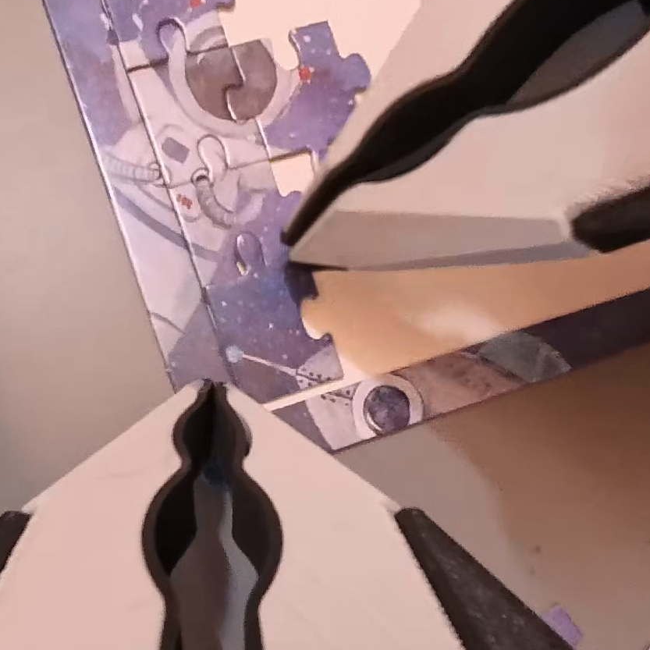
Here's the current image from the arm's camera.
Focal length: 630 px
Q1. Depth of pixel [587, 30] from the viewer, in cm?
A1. Depth: 13.4 cm.

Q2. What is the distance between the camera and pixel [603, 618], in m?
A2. The depth is 0.163 m.

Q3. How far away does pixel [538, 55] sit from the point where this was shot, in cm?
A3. The camera is 12.9 cm from pixel [538, 55].

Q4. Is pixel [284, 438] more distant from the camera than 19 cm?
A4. no

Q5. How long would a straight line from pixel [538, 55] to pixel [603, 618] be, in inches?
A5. Roughly 5.2 in in a straight line.

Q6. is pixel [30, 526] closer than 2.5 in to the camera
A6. no

